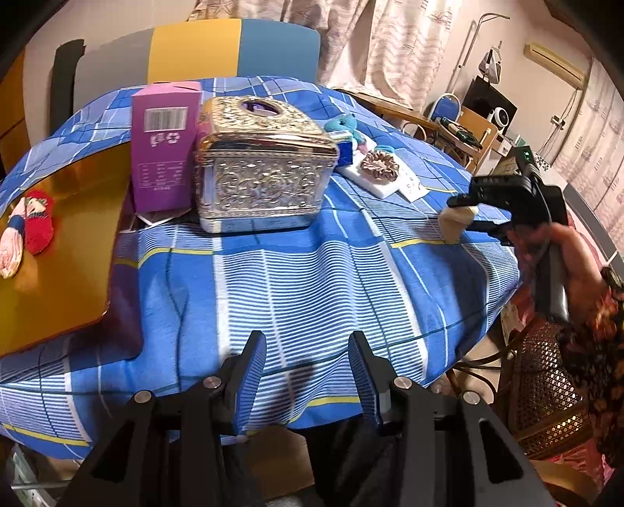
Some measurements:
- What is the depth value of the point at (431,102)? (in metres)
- 1.416 m
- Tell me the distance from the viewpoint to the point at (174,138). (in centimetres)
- 15.1 cm
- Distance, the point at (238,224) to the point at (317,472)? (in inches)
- 11.1 in
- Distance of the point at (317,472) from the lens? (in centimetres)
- 20.1 cm
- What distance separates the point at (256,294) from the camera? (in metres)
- 0.176 m
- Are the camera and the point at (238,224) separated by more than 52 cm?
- no
